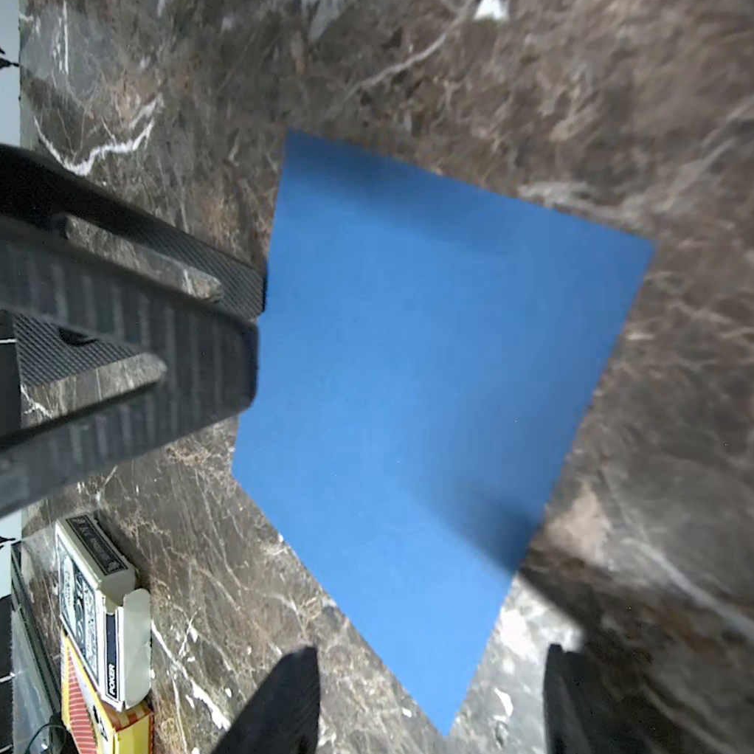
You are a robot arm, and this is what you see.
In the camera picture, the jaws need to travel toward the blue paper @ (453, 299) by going up.
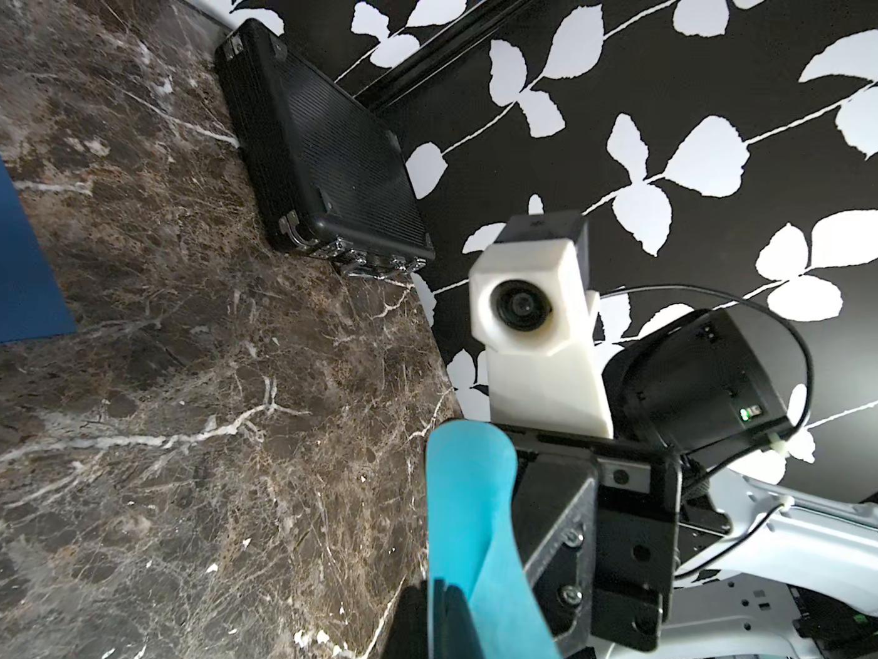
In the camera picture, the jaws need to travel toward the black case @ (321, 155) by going up.
